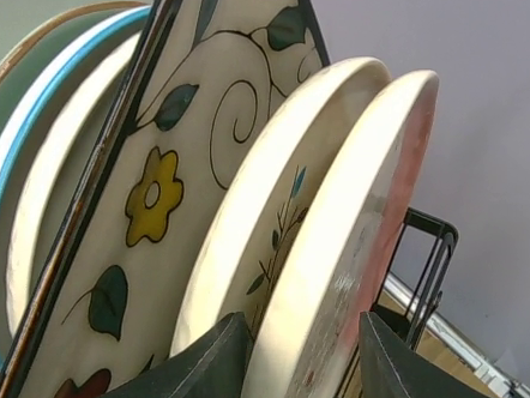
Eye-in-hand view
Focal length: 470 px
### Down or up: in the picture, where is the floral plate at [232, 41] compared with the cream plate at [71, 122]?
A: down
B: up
B

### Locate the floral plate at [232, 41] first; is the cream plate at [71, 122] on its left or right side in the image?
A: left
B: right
A

